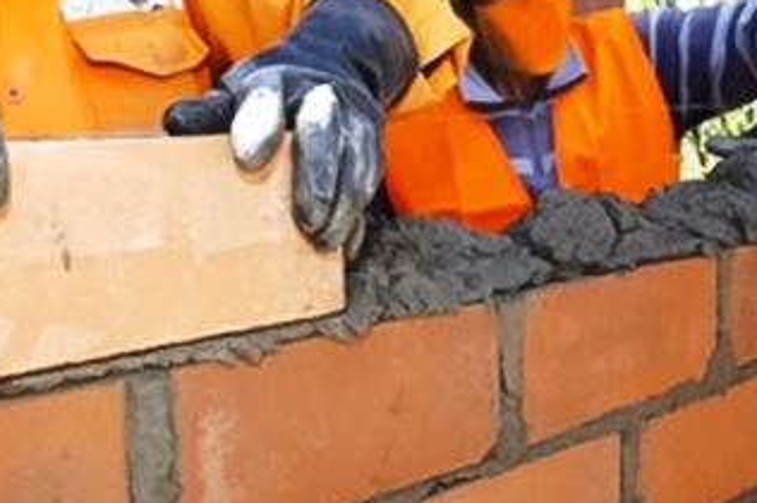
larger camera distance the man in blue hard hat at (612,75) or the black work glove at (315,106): the man in blue hard hat
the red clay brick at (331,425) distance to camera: 95.0 cm
